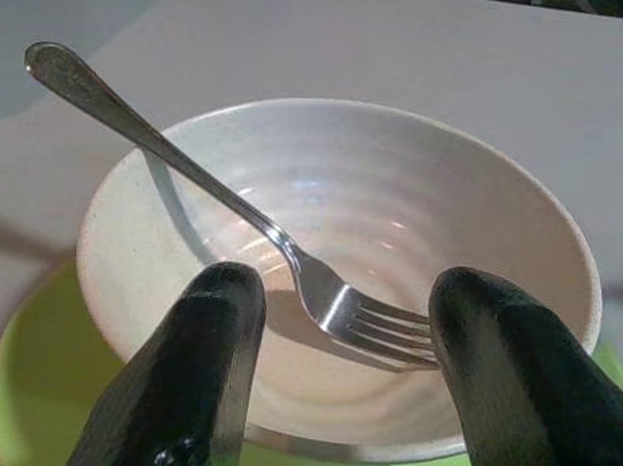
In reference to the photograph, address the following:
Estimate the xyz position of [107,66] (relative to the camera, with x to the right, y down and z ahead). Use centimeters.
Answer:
(-15.3, -12.5, 41.1)

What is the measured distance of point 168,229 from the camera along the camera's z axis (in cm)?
20.3

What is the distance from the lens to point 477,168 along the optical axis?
0.215 meters

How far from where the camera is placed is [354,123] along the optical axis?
237 millimetres

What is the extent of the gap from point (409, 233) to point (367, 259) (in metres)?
0.020

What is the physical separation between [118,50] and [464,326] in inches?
16.50

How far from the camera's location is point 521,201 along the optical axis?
0.199 meters

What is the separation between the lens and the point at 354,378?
7.61 inches

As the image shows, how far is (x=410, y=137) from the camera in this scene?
23.1 centimetres

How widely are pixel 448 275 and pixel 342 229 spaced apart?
0.441 feet

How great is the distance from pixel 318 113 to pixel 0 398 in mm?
160

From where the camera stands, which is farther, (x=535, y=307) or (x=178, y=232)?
(x=178, y=232)

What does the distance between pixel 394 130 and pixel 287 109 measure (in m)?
0.046

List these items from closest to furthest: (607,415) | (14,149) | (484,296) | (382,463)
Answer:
(607,415) < (484,296) < (382,463) < (14,149)

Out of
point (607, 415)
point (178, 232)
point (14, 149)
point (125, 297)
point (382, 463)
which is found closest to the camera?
point (607, 415)

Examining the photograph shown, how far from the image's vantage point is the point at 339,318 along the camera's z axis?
0.204 m

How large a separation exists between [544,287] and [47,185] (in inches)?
9.69

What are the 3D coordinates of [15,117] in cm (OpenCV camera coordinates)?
(-18.5, -7.2, 34.2)

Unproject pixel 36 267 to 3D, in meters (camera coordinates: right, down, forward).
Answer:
(-0.122, 0.016, 0.242)

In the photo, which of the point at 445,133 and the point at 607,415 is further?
the point at 445,133

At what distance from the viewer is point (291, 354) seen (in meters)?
0.198

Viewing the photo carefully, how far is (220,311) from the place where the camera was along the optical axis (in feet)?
0.262

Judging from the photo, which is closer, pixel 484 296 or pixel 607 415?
pixel 607 415
